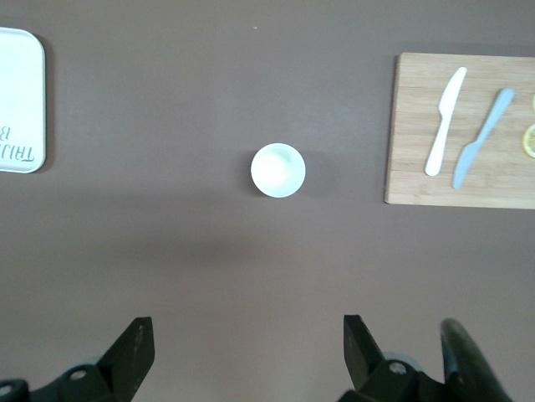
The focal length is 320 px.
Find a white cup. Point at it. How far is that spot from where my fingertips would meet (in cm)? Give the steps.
Where the fingertips would meet: pixel (248, 320), depth ≈ 16.4 cm
White cup: pixel (277, 167), depth ≈ 51.1 cm
Ahead = object depth - fingertip depth = 51.1 - 16.4 = 34.7 cm
Right of the fingertips ≈ 2.4 cm
Down from the fingertips ≈ -11.5 cm
Straight-line distance = √(ahead² + right² + down²) = √(34.7² + 2.4² + (-11.5)²) = 36.6 cm
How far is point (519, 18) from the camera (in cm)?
50.5
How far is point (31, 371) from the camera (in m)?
0.588
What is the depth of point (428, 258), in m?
0.561
